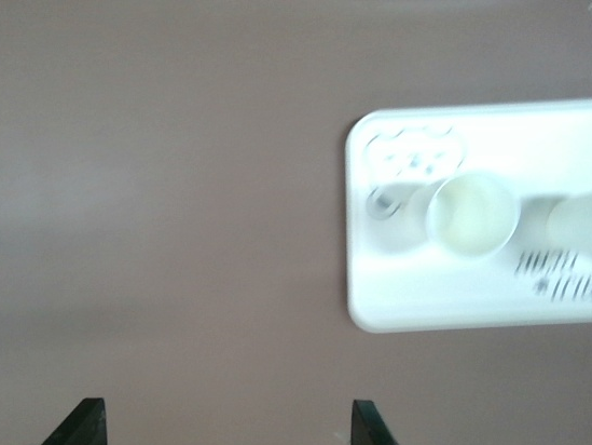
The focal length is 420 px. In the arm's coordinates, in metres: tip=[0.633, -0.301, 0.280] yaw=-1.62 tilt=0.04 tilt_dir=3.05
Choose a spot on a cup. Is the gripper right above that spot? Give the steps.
Cup: pixel (465, 213)
Spot straight below the gripper: (245, 287)
Offset right in the picture ≈ 0.229 m
Offset up in the picture ≈ 0.073 m
Picture right, in the arm's axes = (cos(yaw), sin(yaw)) = (cos(-1.62), sin(-1.62)) = (-0.049, -0.999)
Picture up, in the arm's axes = (-sin(yaw), cos(yaw)) = (0.999, -0.049)
Move = offset right * picture right + offset up * picture up = 0.229 * (-0.049, -0.999) + 0.073 * (0.999, -0.049) = (0.062, -0.232) m
Target = tip + move = (0.633, -0.301) + (0.062, -0.232) = (0.695, -0.533) m
Length of the move = sqrt(0.062^2 + (-0.232)^2) = 0.240 m
Lined up (within 0.02 m)? 0.240 >= 0.02, so no
